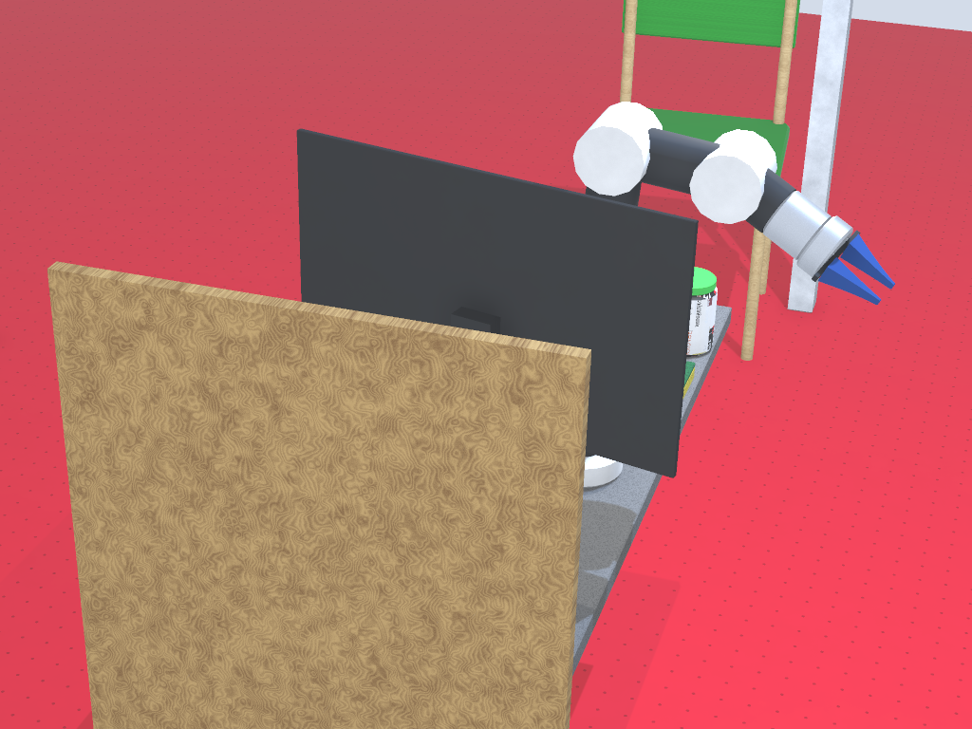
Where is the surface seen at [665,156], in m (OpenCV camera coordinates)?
(0.217, -0.251, 2.112)

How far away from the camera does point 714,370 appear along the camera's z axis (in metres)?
4.122

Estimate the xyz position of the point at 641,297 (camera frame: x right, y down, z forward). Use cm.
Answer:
(17.9, -7.7, 201.7)

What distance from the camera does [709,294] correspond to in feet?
8.588

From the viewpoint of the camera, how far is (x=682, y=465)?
373.3 cm

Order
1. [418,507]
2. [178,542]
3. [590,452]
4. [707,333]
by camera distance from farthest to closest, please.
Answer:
[707,333] > [590,452] > [178,542] > [418,507]

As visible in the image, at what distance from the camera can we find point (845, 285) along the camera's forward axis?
209.9 cm

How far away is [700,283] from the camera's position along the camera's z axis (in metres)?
2.613

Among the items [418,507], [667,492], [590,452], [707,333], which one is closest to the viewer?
[418,507]

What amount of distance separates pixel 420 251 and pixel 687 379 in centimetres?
56.5

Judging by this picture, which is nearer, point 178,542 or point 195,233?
point 178,542

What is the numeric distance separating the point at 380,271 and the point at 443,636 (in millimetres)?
491

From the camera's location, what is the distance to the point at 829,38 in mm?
4087

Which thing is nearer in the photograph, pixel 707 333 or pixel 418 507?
pixel 418 507

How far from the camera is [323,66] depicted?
604.7 centimetres

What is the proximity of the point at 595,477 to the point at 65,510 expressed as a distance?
5.155 feet

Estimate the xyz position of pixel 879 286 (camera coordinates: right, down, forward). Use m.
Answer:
(1.024, -0.204, 4.563)

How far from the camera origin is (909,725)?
9.800ft

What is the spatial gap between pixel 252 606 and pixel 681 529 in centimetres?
163.3

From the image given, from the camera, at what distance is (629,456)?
2.116 metres

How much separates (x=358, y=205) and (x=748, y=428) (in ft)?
6.216

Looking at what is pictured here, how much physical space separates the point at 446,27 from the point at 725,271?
7.435 feet
